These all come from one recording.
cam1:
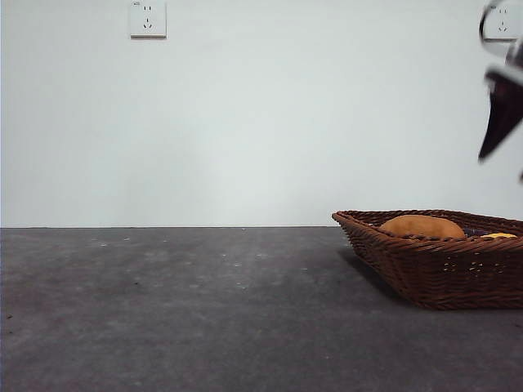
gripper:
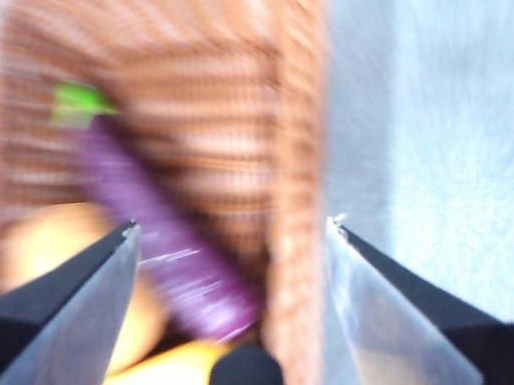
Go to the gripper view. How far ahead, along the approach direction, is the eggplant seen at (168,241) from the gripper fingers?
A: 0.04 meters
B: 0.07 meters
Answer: B
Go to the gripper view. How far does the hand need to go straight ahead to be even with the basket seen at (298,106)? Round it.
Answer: 0.06 meters
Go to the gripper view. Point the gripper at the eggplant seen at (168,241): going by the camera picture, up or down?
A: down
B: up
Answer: A
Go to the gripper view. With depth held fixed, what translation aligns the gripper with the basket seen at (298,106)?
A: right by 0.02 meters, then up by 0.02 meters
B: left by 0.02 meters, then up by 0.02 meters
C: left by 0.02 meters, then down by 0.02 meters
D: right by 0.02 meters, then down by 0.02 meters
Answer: A
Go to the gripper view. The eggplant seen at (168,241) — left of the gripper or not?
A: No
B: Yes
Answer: B
